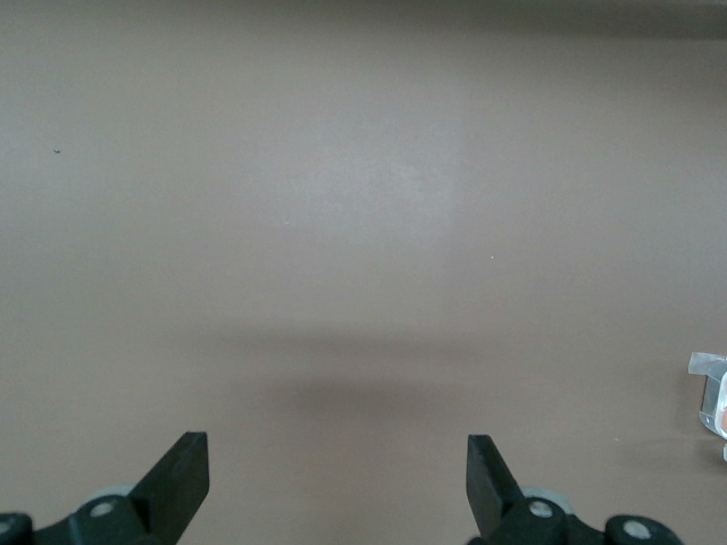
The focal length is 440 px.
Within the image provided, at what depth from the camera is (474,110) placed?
56.7 cm

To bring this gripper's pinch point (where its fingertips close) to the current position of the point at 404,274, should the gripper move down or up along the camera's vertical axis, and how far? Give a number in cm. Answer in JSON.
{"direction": "up", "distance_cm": 6.7}

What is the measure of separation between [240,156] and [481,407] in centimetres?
46.3

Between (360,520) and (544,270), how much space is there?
1.395ft

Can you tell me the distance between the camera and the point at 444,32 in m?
0.56

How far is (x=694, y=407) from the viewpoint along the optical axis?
600 mm

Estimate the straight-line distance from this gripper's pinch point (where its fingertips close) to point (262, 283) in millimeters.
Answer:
440

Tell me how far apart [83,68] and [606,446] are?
0.86 metres

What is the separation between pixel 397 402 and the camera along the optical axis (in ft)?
1.95

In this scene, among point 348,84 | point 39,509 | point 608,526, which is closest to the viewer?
point 608,526

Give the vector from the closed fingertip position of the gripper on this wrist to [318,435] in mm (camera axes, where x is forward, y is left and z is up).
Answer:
(434, 56, -153)

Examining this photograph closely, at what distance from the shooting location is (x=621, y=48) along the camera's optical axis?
0.56 metres

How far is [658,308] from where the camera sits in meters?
0.59

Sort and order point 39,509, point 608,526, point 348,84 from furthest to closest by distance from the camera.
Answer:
1. point 39,509
2. point 348,84
3. point 608,526

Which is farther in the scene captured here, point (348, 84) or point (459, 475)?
point (459, 475)

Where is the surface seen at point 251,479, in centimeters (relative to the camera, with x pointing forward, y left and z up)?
(60.2, 15.9, -27.8)

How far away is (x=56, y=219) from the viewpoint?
0.57m

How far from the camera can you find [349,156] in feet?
1.87

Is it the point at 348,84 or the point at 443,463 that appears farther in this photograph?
the point at 443,463

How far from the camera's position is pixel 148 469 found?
0.60m

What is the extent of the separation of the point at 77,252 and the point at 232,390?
0.27 metres

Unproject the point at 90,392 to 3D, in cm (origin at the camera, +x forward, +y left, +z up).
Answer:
(59.1, 37.5, -15.6)

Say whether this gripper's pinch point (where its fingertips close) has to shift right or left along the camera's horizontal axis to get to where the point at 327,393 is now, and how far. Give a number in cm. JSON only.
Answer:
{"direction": "left", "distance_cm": 4.3}

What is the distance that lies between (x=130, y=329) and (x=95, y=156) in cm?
23.2

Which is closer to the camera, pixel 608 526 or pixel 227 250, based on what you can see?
pixel 608 526

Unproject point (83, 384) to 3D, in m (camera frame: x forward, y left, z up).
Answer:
(0.590, 0.383, -0.145)

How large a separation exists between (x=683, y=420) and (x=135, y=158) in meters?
0.82
